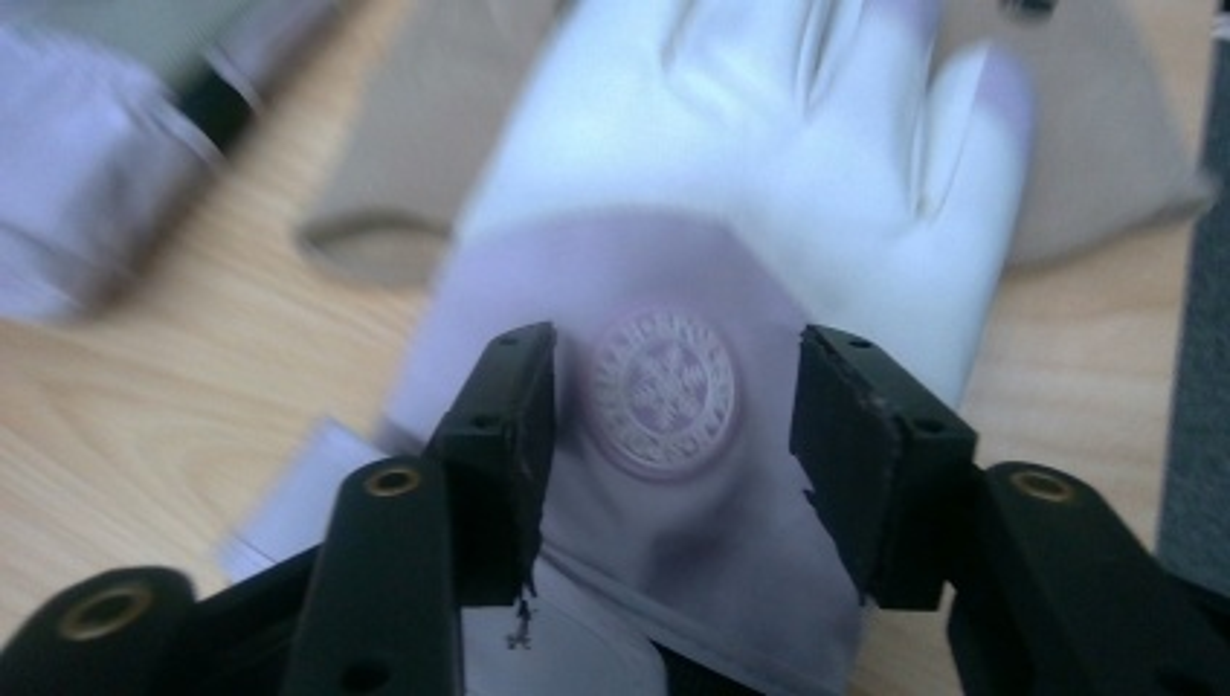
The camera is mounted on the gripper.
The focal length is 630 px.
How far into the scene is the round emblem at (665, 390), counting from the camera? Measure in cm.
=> around 10.2 centimetres
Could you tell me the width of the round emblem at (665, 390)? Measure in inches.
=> around 1.0 inches
